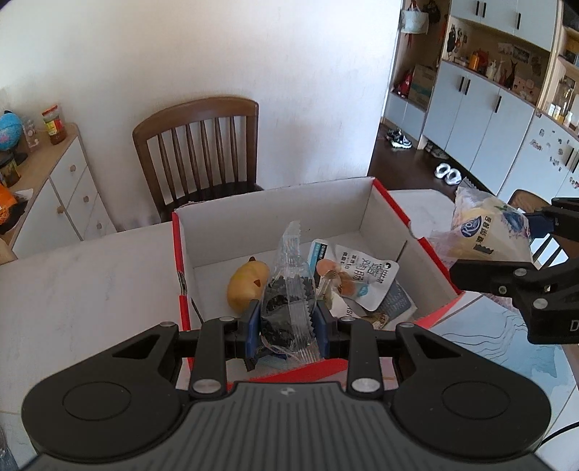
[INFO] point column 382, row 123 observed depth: 272 centimeters.
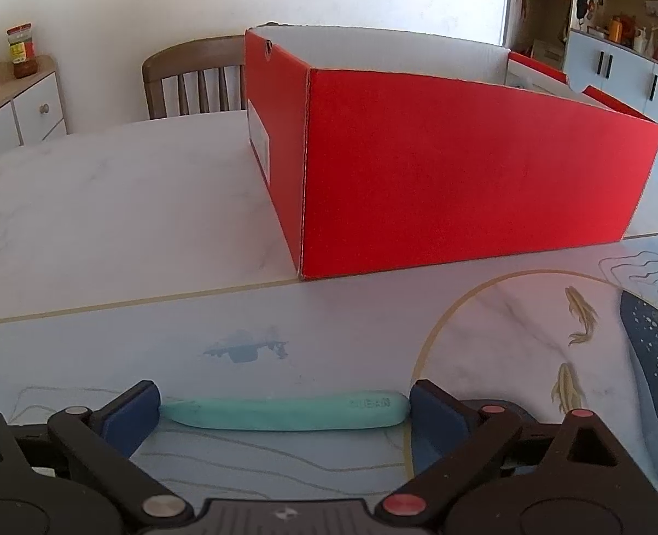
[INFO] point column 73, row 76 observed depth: 82 centimeters.
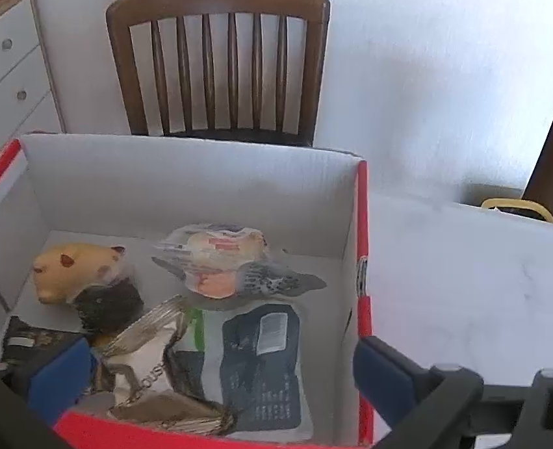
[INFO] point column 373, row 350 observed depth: 12 centimeters.
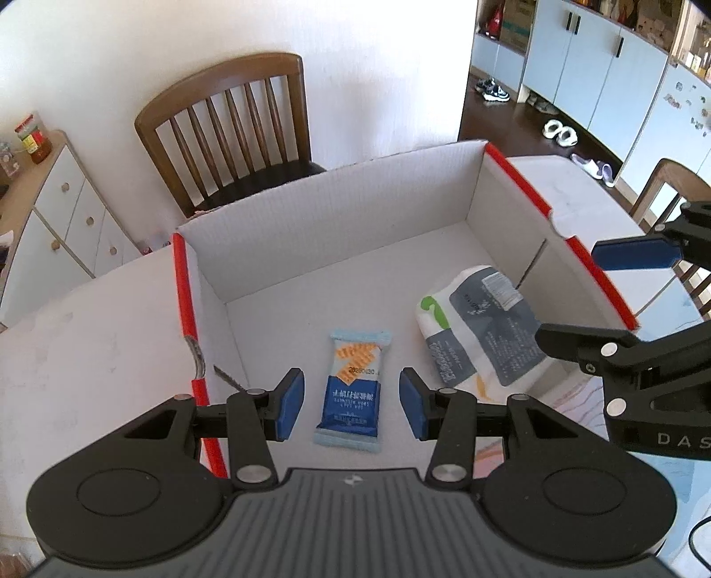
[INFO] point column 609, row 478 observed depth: 4 centimeters.
